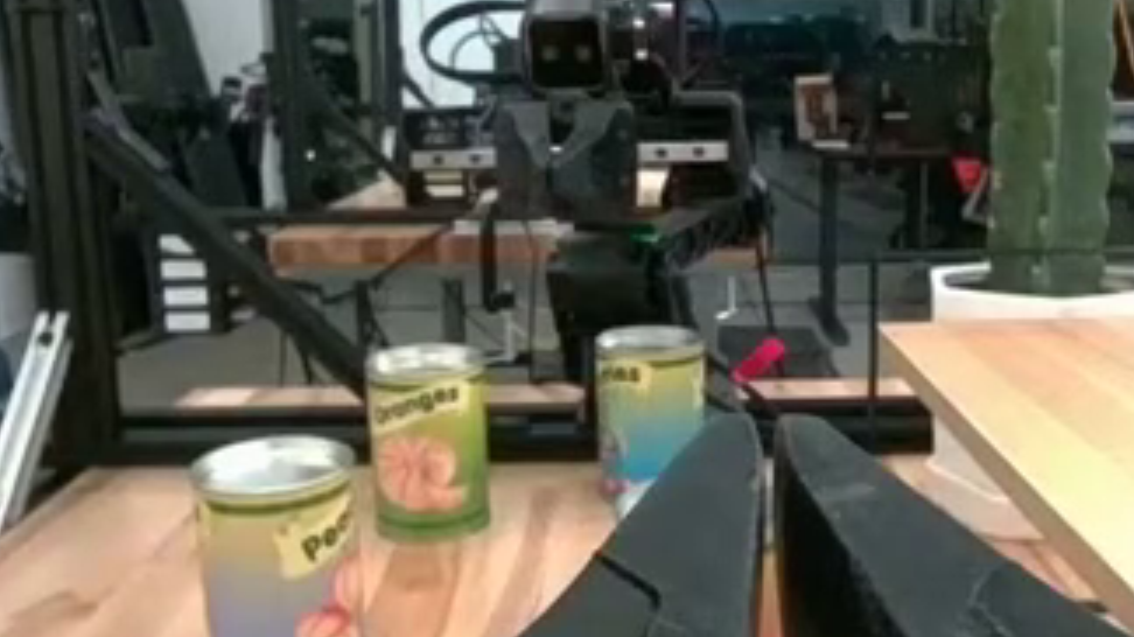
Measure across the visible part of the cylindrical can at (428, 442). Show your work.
Actual size ≈ 6.1 cm
Edge pixels: (373, 444), (485, 440)
Size in the image = √((485 - 373)² + (444 - 440)²) = 112 px
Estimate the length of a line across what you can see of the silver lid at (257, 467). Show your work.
Actual size ≈ 6.4 cm
Edge pixels: (194, 467), (351, 467)
Size in the image = 351 - 194 = 157 px
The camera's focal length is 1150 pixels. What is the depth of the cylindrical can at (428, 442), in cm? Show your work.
Depth = focal length · actual size / size in the image = 1150 · 6.1 / 112 = 62.6 cm
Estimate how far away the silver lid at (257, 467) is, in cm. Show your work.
Depth = focal length · actual size / size in the image = 1150 · 6.4 / 157 = 46.9 cm
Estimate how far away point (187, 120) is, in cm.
229.4
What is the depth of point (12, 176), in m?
0.816
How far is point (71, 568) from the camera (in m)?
0.610
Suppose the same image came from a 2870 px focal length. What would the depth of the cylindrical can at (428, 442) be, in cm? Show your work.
Depth = focal length · actual size / size in the image = 2870 · 6.1 / 112 = 156.3 cm
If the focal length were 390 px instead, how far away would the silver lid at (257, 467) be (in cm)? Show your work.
Depth = focal length · actual size / size in the image = 390 · 6.4 / 157 = 15.9 cm
